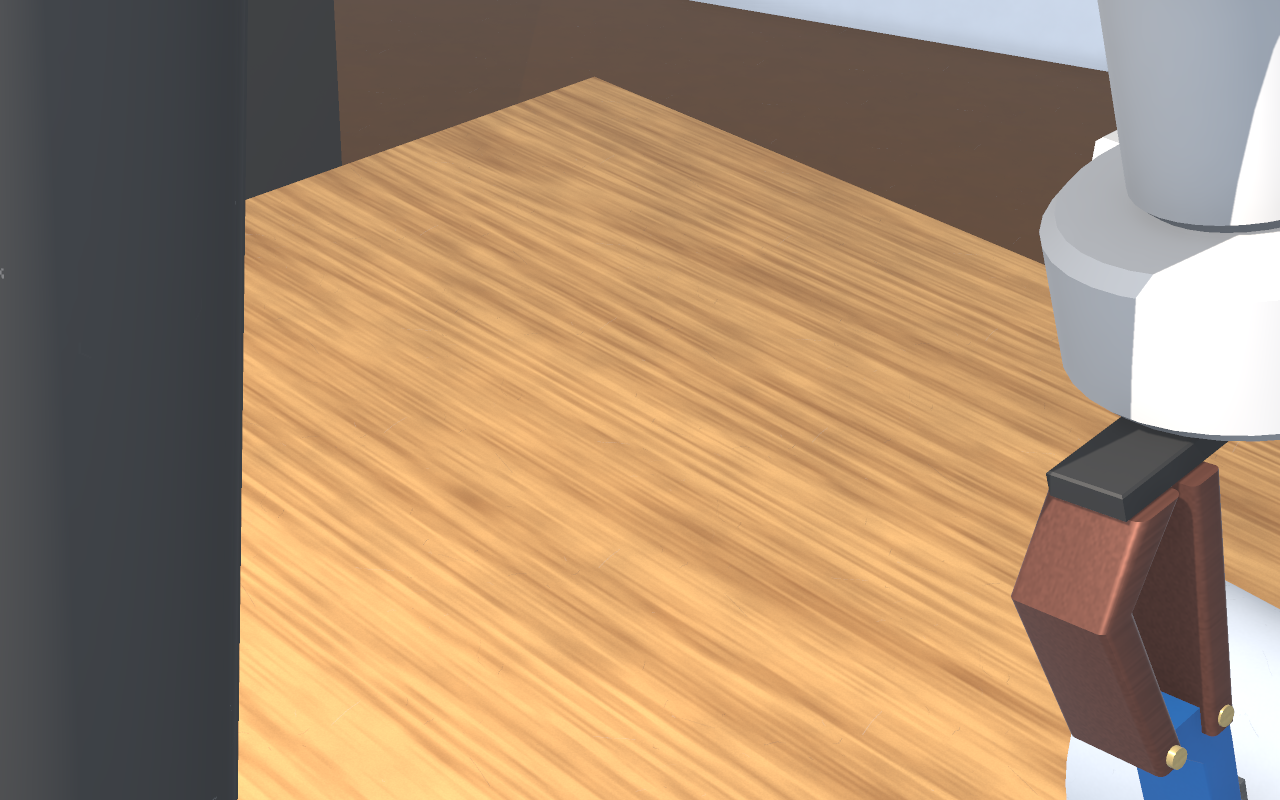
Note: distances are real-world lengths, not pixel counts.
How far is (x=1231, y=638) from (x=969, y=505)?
47.0 centimetres

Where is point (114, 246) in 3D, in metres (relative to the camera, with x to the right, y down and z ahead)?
(-0.069, -0.020, 0.244)

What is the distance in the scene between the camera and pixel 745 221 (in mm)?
1145

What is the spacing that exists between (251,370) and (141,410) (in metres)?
0.727

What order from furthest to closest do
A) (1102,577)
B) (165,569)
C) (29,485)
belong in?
(1102,577) > (165,569) > (29,485)

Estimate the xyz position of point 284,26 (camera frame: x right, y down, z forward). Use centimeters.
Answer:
(-29.0, -30.5, 151.4)

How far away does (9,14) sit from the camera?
222 millimetres

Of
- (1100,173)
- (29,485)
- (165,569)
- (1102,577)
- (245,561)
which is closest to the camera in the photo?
(29,485)

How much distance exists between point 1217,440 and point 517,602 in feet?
1.652

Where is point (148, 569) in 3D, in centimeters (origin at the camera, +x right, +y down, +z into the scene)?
(-7.3, 2.5, 27.5)

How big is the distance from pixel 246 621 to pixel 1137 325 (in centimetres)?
54.3

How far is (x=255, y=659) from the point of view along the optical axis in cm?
78.0

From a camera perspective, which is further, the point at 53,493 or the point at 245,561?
the point at 245,561

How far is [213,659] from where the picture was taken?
11.77 inches

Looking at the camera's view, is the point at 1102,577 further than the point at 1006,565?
No

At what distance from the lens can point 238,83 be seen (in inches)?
10.14

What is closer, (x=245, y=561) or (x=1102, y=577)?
(x=1102, y=577)

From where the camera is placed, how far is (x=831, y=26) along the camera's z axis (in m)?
3.778

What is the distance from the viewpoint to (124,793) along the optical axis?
293 millimetres

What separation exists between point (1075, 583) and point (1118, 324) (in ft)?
0.160

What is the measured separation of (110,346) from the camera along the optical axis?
251 mm

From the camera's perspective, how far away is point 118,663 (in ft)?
0.916

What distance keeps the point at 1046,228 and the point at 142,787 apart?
198mm
